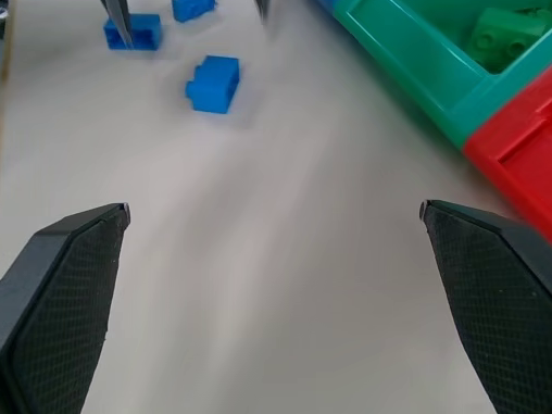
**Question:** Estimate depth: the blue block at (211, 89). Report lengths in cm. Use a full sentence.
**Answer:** The blue block at (211, 89) sits 22.6cm from the camera.

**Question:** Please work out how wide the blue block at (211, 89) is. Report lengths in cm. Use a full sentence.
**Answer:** Edge to edge, the blue block at (211, 89) spans 2.5cm.

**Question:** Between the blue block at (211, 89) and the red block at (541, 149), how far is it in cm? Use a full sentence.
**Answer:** The real-world distance between the red block at (541, 149) and the blue block at (211, 89) is approximately 15.0cm.

